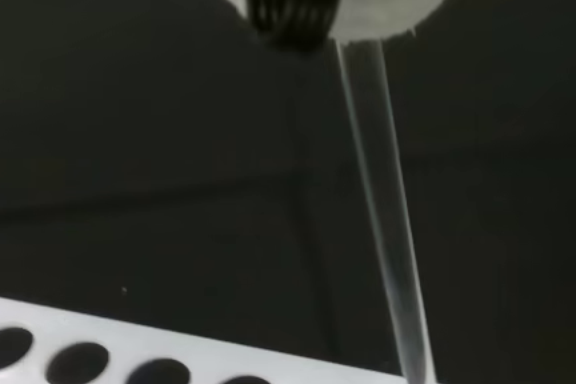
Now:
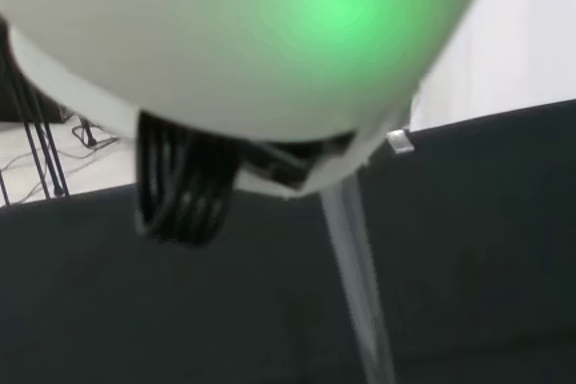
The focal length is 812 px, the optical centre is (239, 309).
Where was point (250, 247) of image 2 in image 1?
[249, 35]
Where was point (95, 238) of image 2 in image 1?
[73, 19]
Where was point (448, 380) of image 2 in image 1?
[463, 184]
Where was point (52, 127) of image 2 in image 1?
out of view
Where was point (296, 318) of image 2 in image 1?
[295, 112]
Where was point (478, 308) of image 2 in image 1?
[505, 109]
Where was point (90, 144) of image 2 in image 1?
out of view
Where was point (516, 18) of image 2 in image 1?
out of view
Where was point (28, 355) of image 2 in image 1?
out of view
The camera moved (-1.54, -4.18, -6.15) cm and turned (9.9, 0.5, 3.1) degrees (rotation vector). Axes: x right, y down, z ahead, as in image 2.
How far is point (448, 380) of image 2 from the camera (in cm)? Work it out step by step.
In image 1: (463, 184)
Lens distortion: small
Without the rotation = (463, 184) rotated by (-9.9, -0.5, -3.1) degrees = (449, 314)
Shift in y = 314 - 380 = -66 px
Pixels from centre = 314 - 309 = 5 px
Depth = (focal length · move down - pixels from centre · move ahead) / shift = (812 · (-4.18) - 5 · (-6.15)) / (-66) = (-3394.16 - (-30.75)) / (-66) = -3363.41 / (-66) = 51.0 cm
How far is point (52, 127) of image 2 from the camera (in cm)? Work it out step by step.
In image 1: out of view, so can't triangulate
Depth ≈ 301.0 cm
